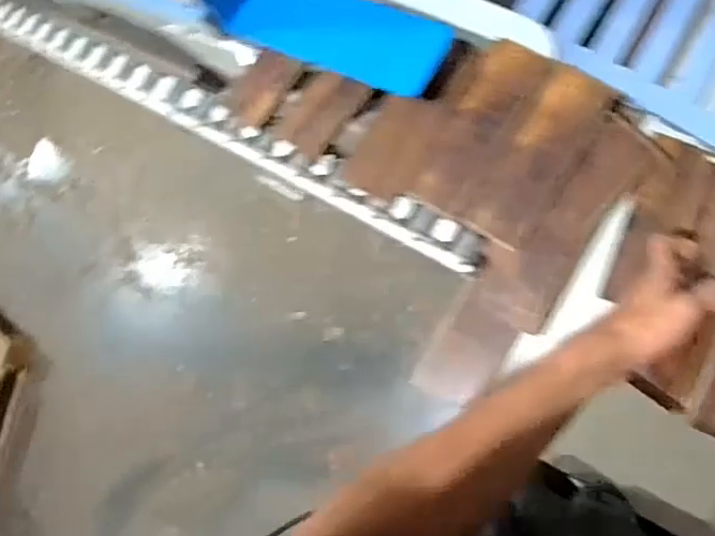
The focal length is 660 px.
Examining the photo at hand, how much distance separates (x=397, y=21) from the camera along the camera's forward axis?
599 mm

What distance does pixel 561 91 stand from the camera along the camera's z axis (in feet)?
1.932

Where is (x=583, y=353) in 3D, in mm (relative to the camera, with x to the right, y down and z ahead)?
(155, 58, 434)

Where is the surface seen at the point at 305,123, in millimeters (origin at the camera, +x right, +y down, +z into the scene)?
(-57, -152, 688)

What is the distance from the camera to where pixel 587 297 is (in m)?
0.615

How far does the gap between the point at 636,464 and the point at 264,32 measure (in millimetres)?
581

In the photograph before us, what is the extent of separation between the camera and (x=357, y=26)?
2.032 feet

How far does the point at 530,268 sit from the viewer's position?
1.962 feet

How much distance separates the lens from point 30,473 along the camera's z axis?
1736 mm

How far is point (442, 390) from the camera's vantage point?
680mm

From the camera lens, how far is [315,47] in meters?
0.638

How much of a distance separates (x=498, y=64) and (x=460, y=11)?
84mm

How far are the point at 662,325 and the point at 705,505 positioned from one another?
26.2 cm

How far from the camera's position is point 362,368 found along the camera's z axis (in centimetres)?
152.6

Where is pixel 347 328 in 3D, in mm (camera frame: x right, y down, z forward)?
(-24, 143, 1560)
